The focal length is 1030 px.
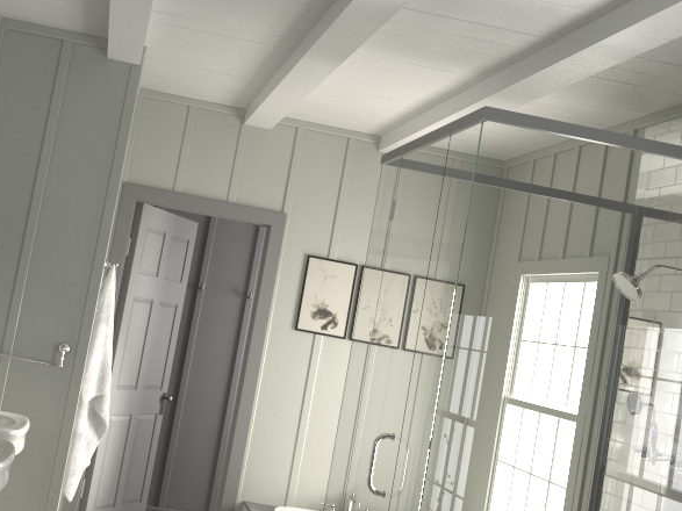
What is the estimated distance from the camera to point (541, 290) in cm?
352

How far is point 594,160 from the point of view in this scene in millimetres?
3580

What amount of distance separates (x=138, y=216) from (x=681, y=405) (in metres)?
3.47

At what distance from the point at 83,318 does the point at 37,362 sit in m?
0.31

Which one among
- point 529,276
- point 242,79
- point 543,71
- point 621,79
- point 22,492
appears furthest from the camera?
point 242,79

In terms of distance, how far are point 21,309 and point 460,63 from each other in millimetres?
2374

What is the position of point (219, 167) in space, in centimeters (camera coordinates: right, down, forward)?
(-73, -53, 618)

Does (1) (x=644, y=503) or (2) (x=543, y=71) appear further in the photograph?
(2) (x=543, y=71)

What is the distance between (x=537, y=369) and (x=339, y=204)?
2977 millimetres

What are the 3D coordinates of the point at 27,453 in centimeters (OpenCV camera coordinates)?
(-152, 97, 488)

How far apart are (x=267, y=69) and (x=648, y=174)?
2178 millimetres

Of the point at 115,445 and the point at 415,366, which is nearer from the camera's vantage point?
the point at 415,366

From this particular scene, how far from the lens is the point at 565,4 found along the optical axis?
3.64m

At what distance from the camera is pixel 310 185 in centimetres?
630

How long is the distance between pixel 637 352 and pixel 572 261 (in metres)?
0.37

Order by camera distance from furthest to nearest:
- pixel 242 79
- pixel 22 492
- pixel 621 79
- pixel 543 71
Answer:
pixel 242 79, pixel 22 492, pixel 621 79, pixel 543 71

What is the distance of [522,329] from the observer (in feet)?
11.5

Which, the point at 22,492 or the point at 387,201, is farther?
the point at 22,492

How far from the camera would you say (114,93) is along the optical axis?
5.04m

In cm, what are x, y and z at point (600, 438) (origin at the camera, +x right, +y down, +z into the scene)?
(83, 60, 355)

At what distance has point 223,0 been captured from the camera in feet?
13.5

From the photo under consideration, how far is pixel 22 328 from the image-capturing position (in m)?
4.89

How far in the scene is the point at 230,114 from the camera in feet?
20.3
